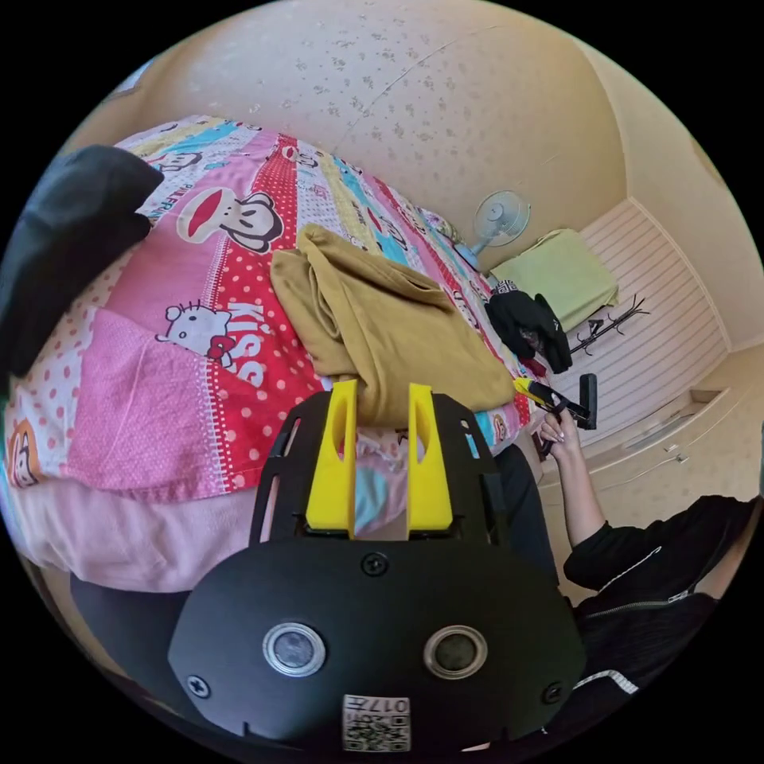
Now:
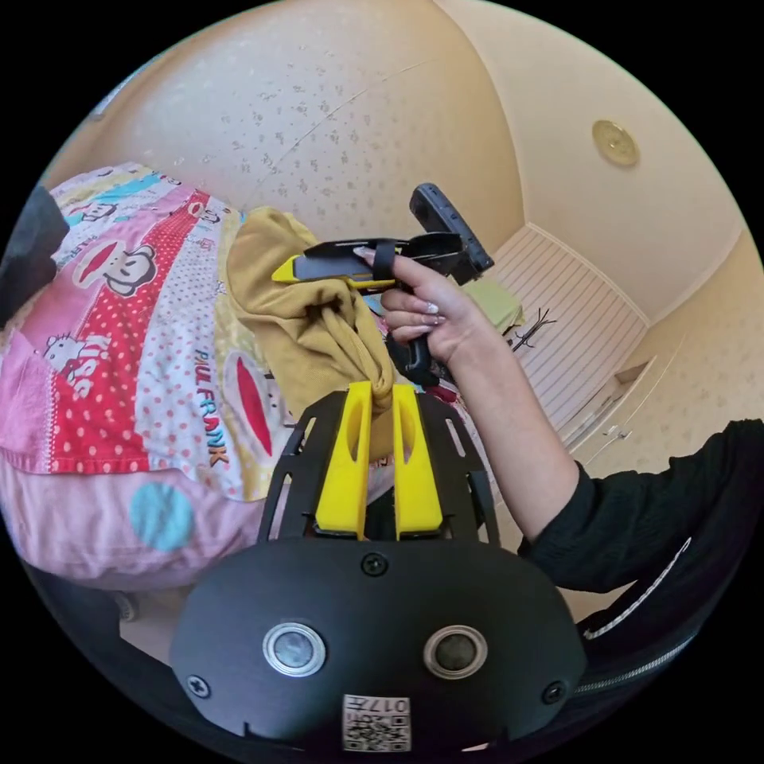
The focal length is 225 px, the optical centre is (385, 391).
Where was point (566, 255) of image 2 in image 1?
[666, 244]
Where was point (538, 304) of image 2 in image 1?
[633, 288]
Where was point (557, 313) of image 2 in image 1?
[650, 305]
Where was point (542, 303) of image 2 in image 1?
[637, 289]
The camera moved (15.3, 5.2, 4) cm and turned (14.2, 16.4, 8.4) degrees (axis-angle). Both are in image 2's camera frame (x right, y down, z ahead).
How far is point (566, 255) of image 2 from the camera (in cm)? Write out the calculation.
Same point in image 1: (666, 244)
Lens distortion: too large to triangulate
Depth by eye ≈ 210.8 cm
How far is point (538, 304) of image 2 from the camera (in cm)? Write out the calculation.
Same point in image 1: (633, 288)
Lens distortion: too large to triangulate
Depth by eye ≈ 232.9 cm
